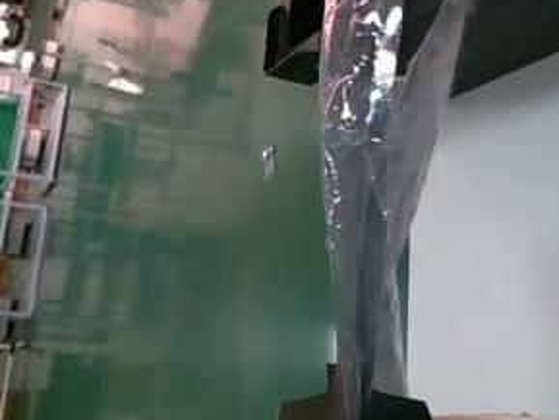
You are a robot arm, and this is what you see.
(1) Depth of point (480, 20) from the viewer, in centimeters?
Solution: 50.3
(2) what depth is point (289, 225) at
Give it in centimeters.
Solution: 273.8
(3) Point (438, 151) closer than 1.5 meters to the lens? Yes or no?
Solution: Yes
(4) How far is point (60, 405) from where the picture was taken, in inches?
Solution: 203.0
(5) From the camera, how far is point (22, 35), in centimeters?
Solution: 475.2
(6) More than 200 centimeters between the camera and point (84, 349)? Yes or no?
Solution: Yes
